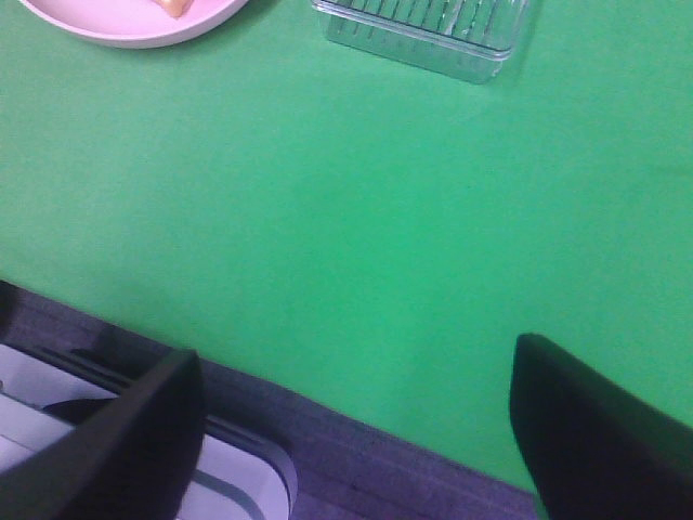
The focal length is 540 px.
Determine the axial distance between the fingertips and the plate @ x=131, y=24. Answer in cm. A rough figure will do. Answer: 31 cm more.
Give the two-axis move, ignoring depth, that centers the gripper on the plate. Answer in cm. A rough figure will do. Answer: Correction is 14 cm left and 8 cm up.
